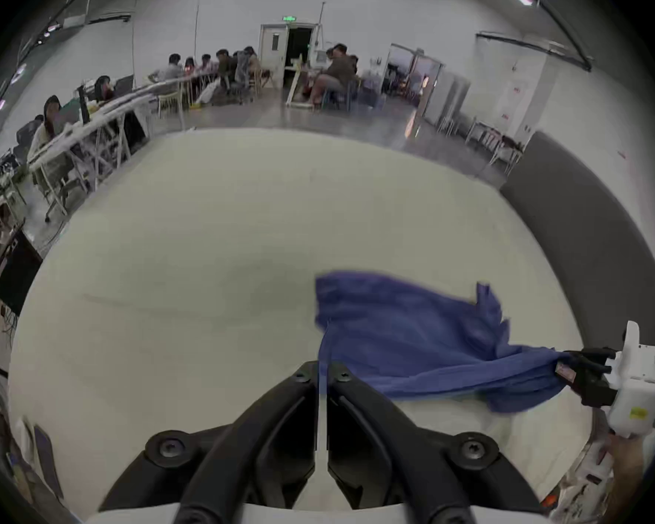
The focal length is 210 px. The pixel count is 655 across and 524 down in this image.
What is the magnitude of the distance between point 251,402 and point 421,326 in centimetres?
29.1

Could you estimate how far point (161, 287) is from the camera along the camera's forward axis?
28.8 cm

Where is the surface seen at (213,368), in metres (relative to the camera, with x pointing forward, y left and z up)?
(0.238, 0.156, -0.146)

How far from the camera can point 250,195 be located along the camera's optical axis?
0.47m

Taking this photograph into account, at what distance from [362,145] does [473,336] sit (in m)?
0.81

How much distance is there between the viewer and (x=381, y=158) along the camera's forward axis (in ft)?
2.47

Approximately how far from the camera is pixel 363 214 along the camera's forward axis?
0.50 metres

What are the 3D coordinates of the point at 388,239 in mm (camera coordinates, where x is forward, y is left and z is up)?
(460, -138, 51)

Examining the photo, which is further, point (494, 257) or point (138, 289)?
point (494, 257)

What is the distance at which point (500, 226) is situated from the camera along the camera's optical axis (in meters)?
0.67

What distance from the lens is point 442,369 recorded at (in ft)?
0.93

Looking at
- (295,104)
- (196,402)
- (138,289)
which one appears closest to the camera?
(196,402)

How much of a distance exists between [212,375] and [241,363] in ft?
0.15

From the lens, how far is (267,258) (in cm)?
36.9

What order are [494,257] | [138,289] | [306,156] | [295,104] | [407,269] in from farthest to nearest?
1. [295,104]
2. [306,156]
3. [494,257]
4. [407,269]
5. [138,289]

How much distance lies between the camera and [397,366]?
223 mm

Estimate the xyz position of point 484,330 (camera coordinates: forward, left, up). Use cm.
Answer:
(33.7, -32.0, -13.5)

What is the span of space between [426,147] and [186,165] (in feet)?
11.44

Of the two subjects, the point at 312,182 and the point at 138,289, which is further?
the point at 312,182

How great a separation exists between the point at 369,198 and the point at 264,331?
43.0 cm

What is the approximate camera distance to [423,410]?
9.00 inches

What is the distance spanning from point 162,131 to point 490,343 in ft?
11.77

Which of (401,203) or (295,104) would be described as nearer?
(401,203)
